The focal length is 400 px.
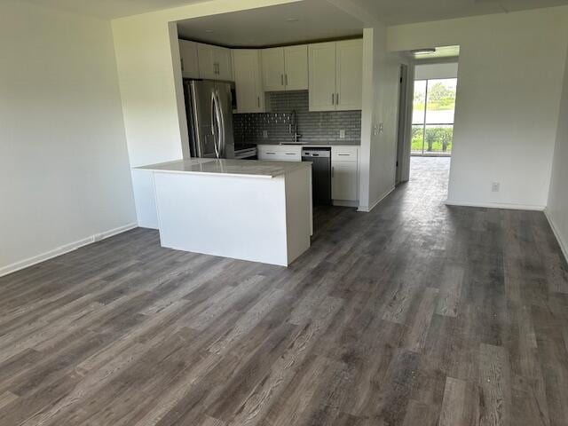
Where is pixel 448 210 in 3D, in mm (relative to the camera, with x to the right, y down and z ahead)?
(2209, -30, 5344)

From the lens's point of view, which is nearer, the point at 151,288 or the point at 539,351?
the point at 539,351

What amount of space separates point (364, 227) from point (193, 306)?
2461mm

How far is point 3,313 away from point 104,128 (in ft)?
7.76

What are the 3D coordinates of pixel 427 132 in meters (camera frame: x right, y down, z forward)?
(3.90, -2.19, 10.84)

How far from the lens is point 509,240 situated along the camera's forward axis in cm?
415

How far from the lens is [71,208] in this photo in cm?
427

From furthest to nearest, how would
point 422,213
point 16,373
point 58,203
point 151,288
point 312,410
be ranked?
point 422,213 → point 58,203 → point 151,288 → point 16,373 → point 312,410

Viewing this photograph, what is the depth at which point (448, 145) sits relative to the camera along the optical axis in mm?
10766

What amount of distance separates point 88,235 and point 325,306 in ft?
9.80

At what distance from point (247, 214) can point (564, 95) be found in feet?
12.9

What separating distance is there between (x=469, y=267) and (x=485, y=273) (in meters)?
0.16

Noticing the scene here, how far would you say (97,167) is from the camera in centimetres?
452

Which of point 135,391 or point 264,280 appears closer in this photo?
point 135,391

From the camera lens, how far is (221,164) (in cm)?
406

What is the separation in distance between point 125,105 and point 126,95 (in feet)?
0.38

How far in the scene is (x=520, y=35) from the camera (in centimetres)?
482

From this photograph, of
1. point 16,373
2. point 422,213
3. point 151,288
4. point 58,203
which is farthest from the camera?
point 422,213

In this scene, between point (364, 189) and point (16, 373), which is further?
point (364, 189)

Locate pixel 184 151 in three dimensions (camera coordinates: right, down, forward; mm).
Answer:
(-1152, -711, 4594)

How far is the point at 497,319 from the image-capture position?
2664 mm

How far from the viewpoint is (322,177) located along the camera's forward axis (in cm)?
572

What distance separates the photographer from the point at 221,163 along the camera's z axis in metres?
4.13
